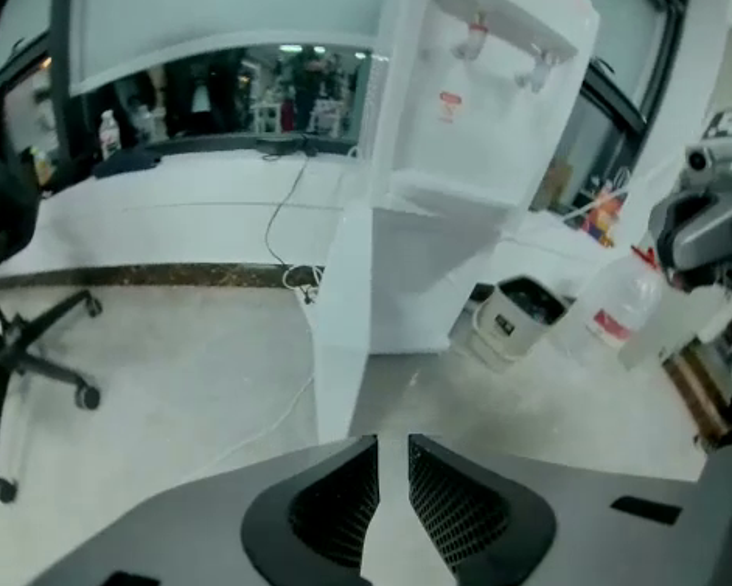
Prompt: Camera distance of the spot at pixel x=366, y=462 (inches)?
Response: 3.4

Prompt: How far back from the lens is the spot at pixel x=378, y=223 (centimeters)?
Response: 37.5

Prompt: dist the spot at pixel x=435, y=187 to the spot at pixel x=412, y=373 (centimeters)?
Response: 46.4

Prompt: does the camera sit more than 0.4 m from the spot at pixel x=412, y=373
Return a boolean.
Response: true

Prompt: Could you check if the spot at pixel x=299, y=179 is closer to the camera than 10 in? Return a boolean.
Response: false

